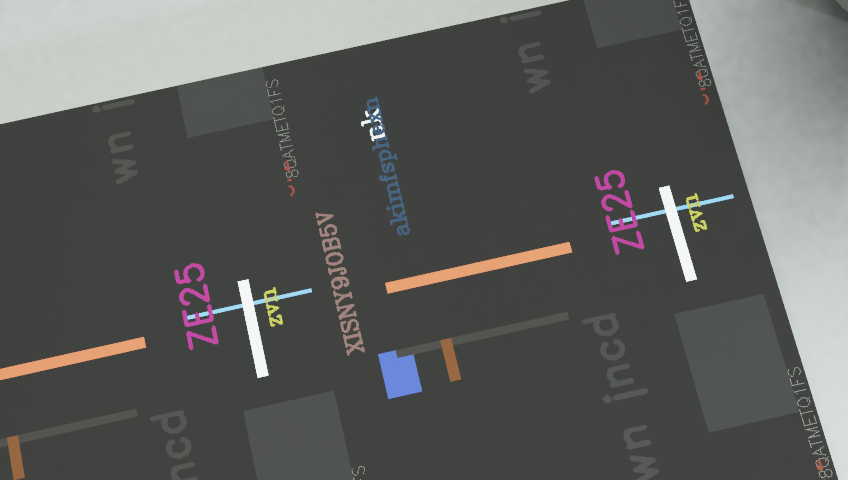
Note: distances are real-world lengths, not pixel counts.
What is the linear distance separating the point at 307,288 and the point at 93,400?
0.165ft

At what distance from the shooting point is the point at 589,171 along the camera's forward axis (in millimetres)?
512

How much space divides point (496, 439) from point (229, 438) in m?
0.055

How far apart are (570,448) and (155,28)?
149 millimetres

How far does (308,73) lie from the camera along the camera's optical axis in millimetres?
525

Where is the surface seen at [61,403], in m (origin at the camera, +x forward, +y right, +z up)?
(0.495, -0.075, -0.034)

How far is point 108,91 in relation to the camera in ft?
1.815

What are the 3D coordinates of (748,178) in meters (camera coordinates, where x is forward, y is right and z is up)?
(0.537, 0.073, 0.014)

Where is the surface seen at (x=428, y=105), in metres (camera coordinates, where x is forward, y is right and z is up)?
(0.520, 0.001, 0.029)

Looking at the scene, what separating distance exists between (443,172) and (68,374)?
0.296 feet

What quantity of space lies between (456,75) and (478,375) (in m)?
0.070

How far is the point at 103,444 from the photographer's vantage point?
1.612ft

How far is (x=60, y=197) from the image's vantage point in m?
0.515

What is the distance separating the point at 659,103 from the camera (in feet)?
1.698

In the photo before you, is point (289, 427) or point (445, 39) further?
point (445, 39)

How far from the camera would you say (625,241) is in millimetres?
505

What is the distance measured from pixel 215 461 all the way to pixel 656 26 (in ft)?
0.447

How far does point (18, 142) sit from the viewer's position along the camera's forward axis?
0.521 meters

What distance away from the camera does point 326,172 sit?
514 millimetres
